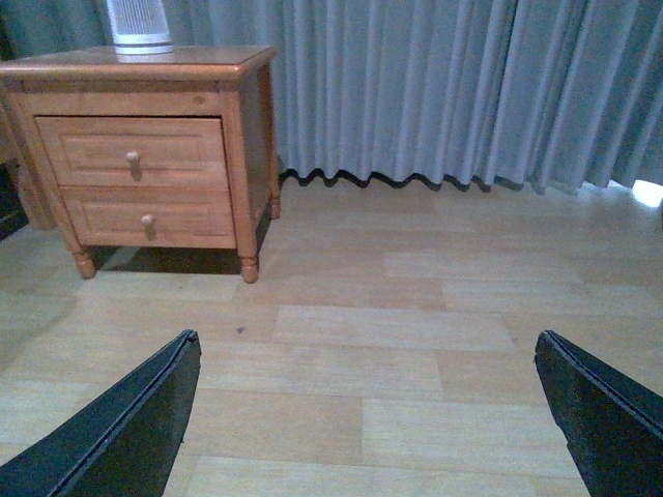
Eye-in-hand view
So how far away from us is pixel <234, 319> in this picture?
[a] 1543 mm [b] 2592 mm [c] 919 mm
[c] 919 mm
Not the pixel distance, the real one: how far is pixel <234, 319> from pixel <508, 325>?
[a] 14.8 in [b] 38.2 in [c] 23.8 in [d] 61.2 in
[c] 23.8 in
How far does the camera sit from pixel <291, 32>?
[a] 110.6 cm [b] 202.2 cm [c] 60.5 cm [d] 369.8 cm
[a] 110.6 cm
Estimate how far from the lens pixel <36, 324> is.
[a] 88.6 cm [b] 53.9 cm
[a] 88.6 cm
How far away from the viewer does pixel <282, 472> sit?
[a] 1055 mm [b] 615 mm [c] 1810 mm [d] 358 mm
[b] 615 mm
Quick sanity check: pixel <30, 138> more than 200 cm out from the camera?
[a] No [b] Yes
[a] No
